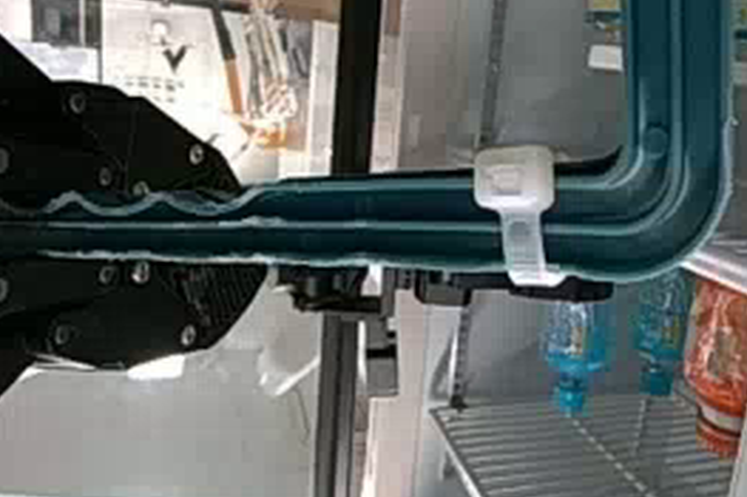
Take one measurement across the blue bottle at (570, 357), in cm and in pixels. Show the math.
Actual size: about 5.4 cm
Opposite edges: (546, 357), (606, 357)
Size in the image = 606 - 546 = 60 px
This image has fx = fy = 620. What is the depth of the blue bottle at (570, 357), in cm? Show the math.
Distance from the camera = focal length * actual size / size in the image = 620 * 5.4 / 60 = 55.8 cm
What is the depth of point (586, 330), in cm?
53.5
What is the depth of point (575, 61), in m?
0.661
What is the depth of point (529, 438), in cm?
66.1
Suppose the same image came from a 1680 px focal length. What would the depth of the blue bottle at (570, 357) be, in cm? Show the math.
Distance from the camera = focal length * actual size / size in the image = 1680 * 5.4 / 60 = 151.2 cm
